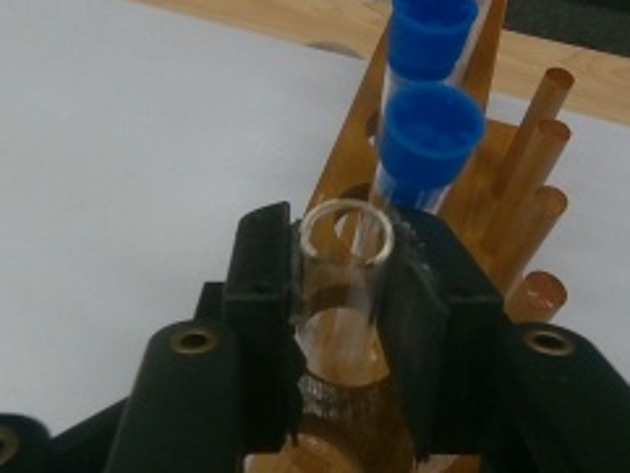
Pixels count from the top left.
What's the range from the camera to the point at [505, 236] (inches)?
6.6
What's the range from the camera to the point at [542, 283] (inches)?
5.3
What's the range from the camera to the point at [192, 150] (inches)?
10.2
What's the range from the camera to the point at [508, 189] (inches)?
7.3
What's the range from the camera to the point at [516, 82] (inches)?
13.3
What's the range from the camera to the point at [503, 97] (inches)?
11.8
From this vantage point, how far off is the point at [458, 288] (inches)?
3.0
